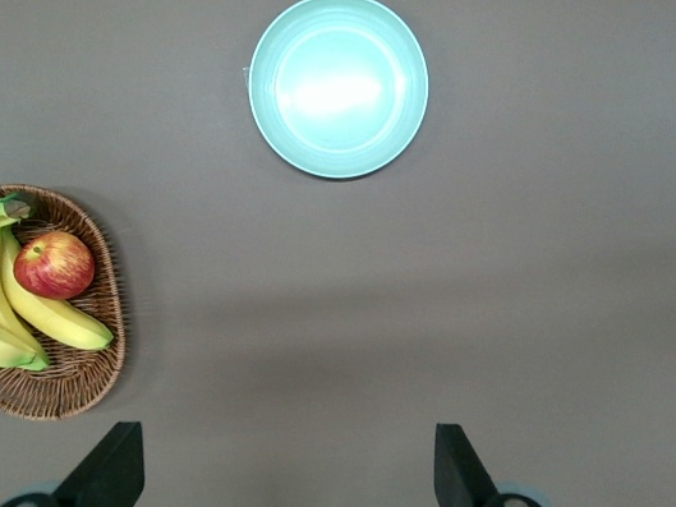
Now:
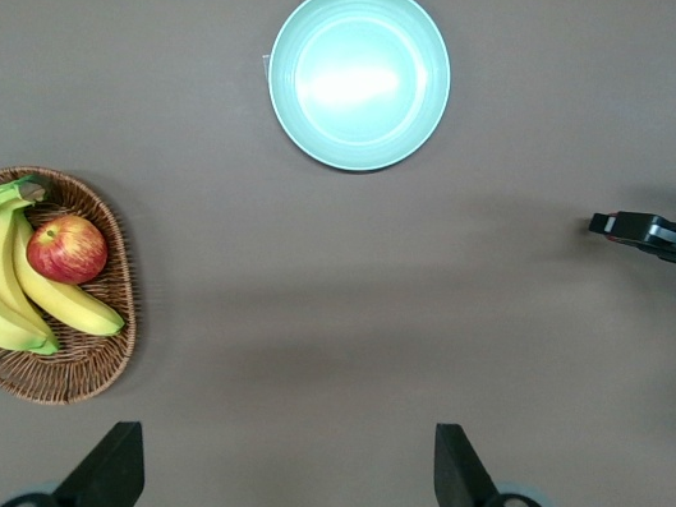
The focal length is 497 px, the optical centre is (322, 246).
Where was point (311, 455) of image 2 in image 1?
[304, 464]
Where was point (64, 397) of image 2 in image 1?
[56, 413]
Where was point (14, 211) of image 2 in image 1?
[1, 229]
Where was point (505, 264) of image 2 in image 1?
[491, 267]
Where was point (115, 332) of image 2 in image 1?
[105, 346]
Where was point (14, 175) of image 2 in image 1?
[0, 193]
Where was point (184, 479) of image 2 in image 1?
[179, 492]
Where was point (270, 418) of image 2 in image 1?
[262, 427]
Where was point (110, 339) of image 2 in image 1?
[100, 353]
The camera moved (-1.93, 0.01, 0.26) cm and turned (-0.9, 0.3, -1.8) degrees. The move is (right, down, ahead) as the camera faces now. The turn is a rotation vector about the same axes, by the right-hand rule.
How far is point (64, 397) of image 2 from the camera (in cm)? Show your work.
Match in image 1: (56, 413)
Lens distortion: small
Without the rotation = (56, 413) rotated by (0.9, -0.3, 1.8) degrees = (49, 396)
Parallax in x = 49 − 64 = -15 px
Pixels from centre = 49 − 322 = -273 px
Depth = (focal length × move right − pixels from centre × move ahead) ÷ parallax = (497 × (-1.93) − (-273) × 0.26) ÷ (-15) = (-959.21 − (-70.98)) ÷ (-15) = -888.23 ÷ (-15) = 59.2 cm
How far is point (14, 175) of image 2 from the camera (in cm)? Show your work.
Match in image 1: (0, 193)
Lens distortion: small
Without the rotation = (0, 193) rotated by (0.9, -0.3, 1.8) degrees = (-2, 175)
Parallax in x = -2 − 14 = -16 px
Pixels from centre = -2 − 322 = -324 px
Depth = (focal length × move right − pixels from centre × move ahead) ÷ parallax = (497 × (-1.93) − (-324) × 0.26) ÷ (-16) = (-959.21 − (-84.24)) ÷ (-16) = -874.97 ÷ (-16) = 54.7 cm
